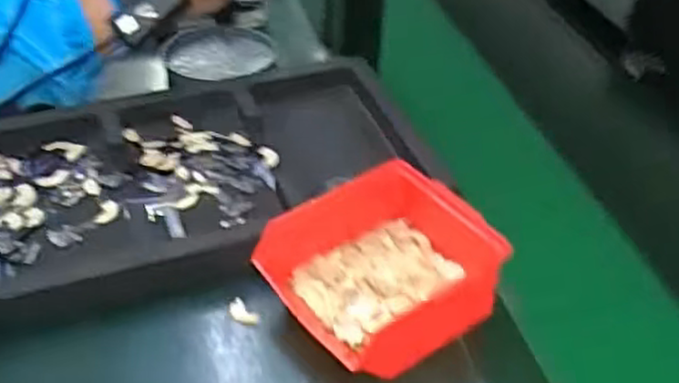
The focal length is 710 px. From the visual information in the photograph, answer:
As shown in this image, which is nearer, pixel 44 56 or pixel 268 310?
pixel 268 310

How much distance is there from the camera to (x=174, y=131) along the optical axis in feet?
2.11

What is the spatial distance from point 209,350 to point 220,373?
0.02 meters

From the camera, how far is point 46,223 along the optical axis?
0.55 meters

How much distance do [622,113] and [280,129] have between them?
520mm

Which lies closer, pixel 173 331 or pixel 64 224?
pixel 173 331

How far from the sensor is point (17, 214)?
55.7cm

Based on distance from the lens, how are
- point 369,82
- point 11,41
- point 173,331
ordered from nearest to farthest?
point 173,331, point 11,41, point 369,82

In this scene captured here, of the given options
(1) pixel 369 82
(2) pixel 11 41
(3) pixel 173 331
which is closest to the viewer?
(3) pixel 173 331

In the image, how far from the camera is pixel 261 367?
1.525 feet

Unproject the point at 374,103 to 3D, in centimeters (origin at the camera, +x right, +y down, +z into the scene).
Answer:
(3.5, -8.2, 69.6)

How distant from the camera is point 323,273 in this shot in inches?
19.71

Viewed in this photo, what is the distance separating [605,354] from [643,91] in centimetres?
55.8

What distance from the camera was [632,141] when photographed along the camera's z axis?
3.150ft

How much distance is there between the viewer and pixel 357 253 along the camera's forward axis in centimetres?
51.6

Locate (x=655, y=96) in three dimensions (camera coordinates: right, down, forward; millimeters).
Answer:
(416, -122, 919)

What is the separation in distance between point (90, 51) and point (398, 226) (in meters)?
0.32

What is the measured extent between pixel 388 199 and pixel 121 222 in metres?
0.21

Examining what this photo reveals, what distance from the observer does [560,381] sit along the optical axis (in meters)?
0.47

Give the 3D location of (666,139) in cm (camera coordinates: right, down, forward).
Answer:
(44.3, -6.9, 93.9)

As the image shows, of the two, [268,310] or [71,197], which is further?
[71,197]

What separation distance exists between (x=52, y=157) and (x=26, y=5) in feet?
0.42

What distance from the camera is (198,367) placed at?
1.509 ft
